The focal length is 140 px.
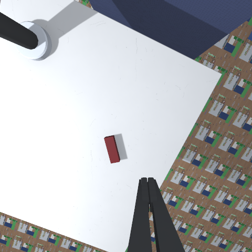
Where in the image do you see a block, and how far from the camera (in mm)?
(111, 149), 418 mm

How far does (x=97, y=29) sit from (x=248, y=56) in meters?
1.398

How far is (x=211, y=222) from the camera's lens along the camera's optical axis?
1.444 meters

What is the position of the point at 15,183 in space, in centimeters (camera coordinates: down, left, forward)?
(19.4, 36.9, 49.9)

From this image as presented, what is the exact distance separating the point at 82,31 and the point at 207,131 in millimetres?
1304

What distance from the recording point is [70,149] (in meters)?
0.451

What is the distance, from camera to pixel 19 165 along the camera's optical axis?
1.583 ft

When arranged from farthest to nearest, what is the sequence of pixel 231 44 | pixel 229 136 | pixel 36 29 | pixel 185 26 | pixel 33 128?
pixel 229 136
pixel 231 44
pixel 185 26
pixel 33 128
pixel 36 29

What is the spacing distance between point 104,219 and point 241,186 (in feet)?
5.175

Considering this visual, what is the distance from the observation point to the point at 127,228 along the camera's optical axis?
0.489 m

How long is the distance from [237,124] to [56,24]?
60.17 inches

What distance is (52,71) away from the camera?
16.11 inches

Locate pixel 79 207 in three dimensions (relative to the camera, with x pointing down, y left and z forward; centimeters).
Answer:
(28.4, 15.6, 49.2)

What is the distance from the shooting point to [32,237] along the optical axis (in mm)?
1738

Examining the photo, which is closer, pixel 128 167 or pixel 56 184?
pixel 128 167

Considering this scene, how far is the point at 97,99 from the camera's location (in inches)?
16.14

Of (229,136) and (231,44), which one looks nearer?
(231,44)

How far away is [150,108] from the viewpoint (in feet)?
1.299
